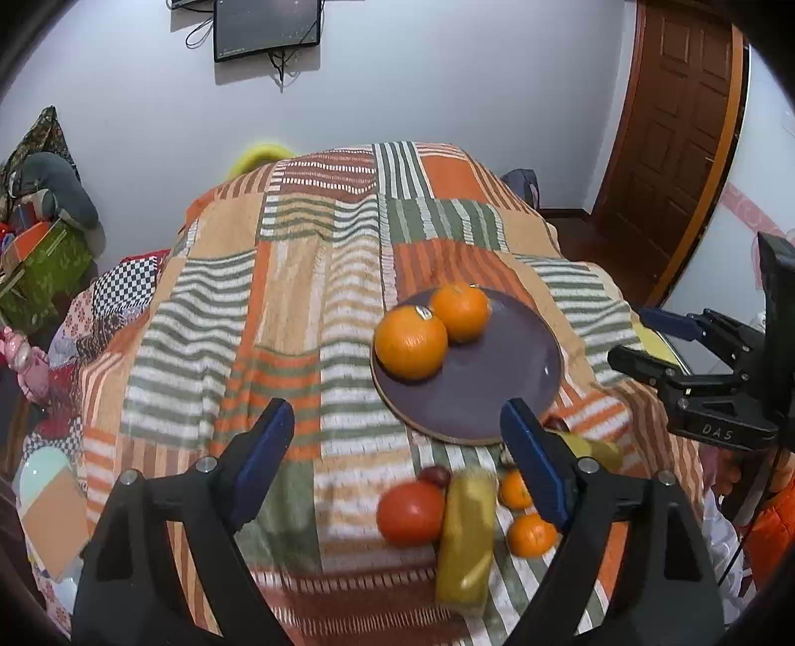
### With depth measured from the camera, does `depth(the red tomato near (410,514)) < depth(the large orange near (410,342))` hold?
Yes.

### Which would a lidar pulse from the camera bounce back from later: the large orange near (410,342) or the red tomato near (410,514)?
The large orange.

